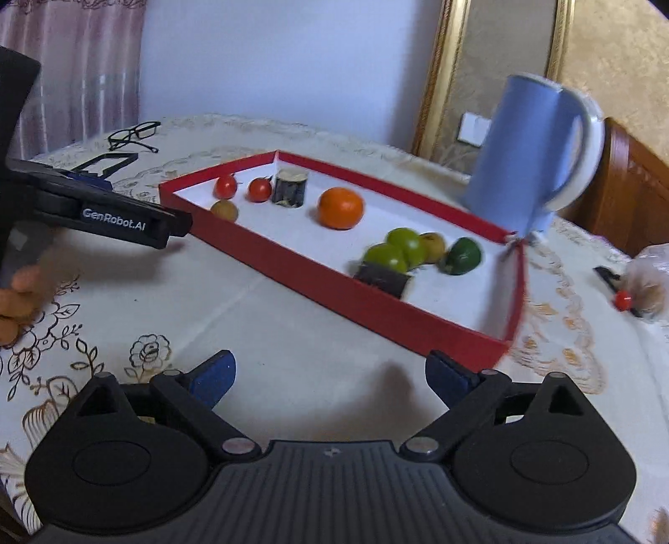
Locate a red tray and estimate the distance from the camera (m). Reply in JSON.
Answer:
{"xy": [318, 285], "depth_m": 0.196}

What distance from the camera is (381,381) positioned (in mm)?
165

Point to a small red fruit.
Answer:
(622, 298)

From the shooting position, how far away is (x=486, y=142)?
394mm

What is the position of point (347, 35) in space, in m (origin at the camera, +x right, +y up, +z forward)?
(0.054, 0.808, 0.804)

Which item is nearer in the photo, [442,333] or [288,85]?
[442,333]

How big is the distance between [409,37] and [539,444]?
1100 mm

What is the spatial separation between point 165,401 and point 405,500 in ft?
0.210

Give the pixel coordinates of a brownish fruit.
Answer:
(225, 209)

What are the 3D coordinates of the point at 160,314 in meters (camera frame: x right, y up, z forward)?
(-0.107, -0.022, 0.176)

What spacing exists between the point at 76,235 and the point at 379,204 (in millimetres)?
329

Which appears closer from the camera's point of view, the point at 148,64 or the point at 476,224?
the point at 476,224

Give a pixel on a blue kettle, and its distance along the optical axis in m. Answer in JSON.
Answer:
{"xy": [535, 155], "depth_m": 0.324}

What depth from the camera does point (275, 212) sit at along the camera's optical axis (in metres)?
0.308

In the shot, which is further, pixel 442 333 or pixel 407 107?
pixel 407 107

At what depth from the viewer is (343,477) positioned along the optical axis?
48 mm

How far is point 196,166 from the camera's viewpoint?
1.315 ft

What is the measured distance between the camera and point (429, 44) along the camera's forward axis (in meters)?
0.758

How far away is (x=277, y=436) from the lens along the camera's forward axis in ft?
0.425

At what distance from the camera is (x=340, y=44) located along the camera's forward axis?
827 millimetres

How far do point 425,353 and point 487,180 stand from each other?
1.067 feet
